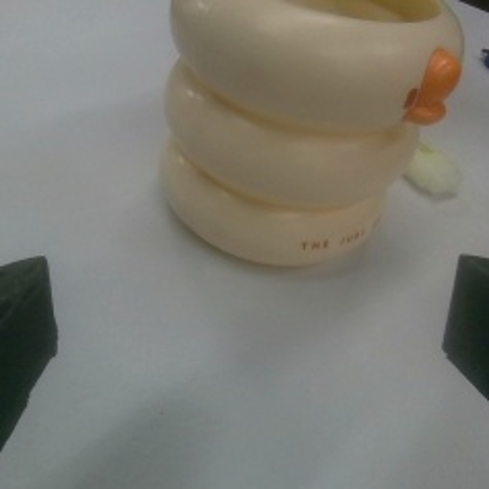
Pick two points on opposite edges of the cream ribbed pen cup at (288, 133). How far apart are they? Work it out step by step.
Real size: about 8.9 cm
Opposite edges: (172, 133), (417, 133)
Size in the image = 417 - 172 = 245 px
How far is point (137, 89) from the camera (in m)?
0.281
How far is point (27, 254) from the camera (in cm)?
18.0
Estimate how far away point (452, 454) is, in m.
0.148
